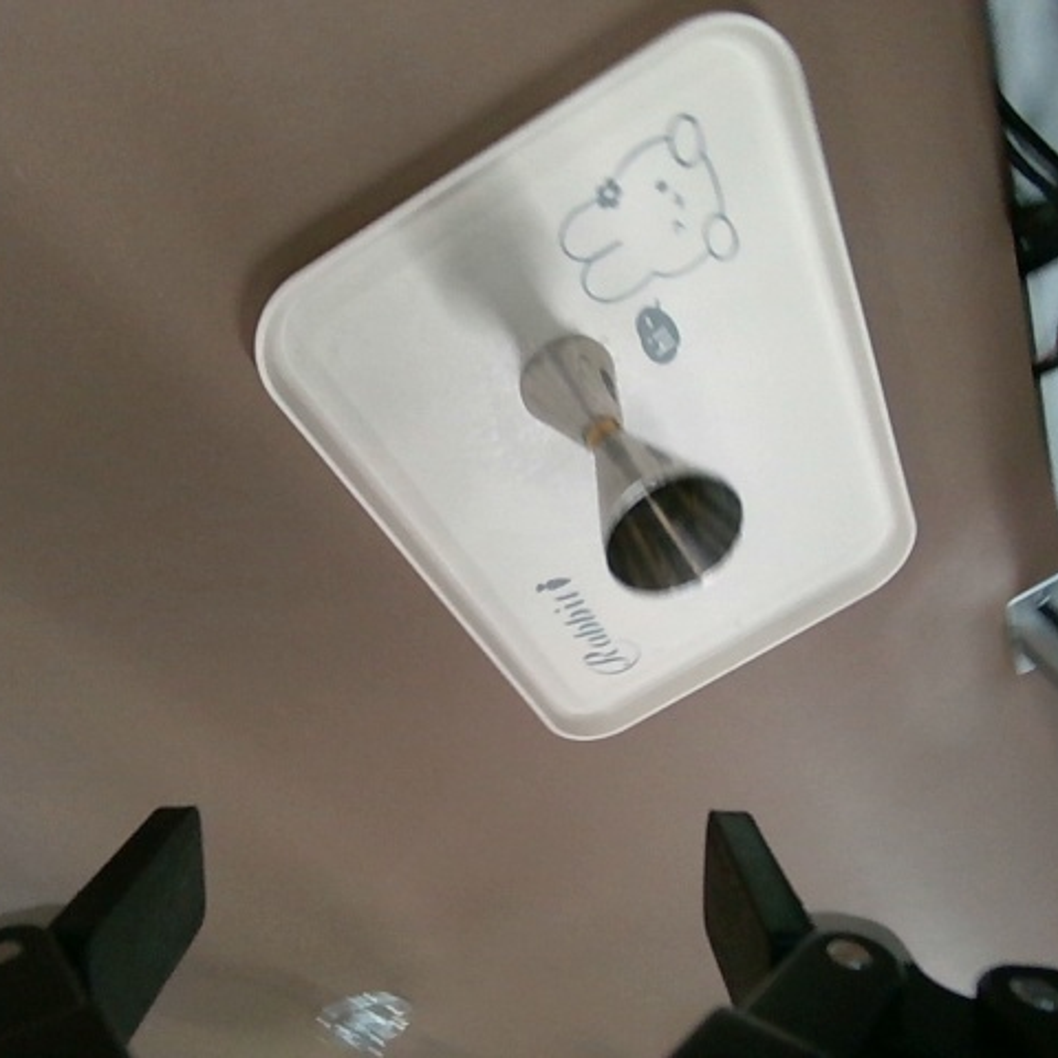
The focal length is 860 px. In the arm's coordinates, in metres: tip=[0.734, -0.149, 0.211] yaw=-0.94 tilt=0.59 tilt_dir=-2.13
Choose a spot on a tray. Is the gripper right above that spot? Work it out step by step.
Tray: at (389, 333)
Spot straight below the gripper: (343, 387)
Error right in the image ≈ 0.020 m
Error up in the image ≈ 0.020 m
Image right, in the arm's axes = (cos(yaw), sin(yaw)) = (cos(-0.94), sin(-0.94)) = (0.590, -0.808)
Image up, in the arm's axes = (-sin(yaw), cos(yaw)) = (0.808, 0.590)
Move = error right · image right + error up · image up = 0.020 · (0.590, -0.808) + 0.020 · (0.808, 0.590) = (0.028, -0.004) m
New position = tip + move = (0.734, -0.149) + (0.028, -0.004) = (0.762, -0.153) m
Length of the move = √(0.028² + (-0.004)²) = 0.028 m
Lined up (within 0.02 m)? 0.028 ≥ 0.02, so no
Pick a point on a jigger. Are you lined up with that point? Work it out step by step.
Jigger: at (624, 452)
Spot straight below the gripper: (343, 387)
Error right in the image ≈ 0.086 m
Error up in the image ≈ 0.000 m
Image right, in the arm's axes = (cos(yaw), sin(yaw)) = (cos(-0.94), sin(-0.94)) = (0.590, -0.808)
Image up, in the arm's axes = (-sin(yaw), cos(yaw)) = (0.808, 0.590)
Move = error right · image right + error up · image up = 0.086 · (0.590, -0.808) + 0.000 · (0.808, 0.590) = (0.051, -0.069) m
New position = tip + move = (0.734, -0.149) + (0.051, -0.069) = (0.785, -0.218) m
Length of the move = √(0.051² + (-0.069)²) = 0.086 m
Lined up (within 0.02 m)? 0.086 ≥ 0.02, so no
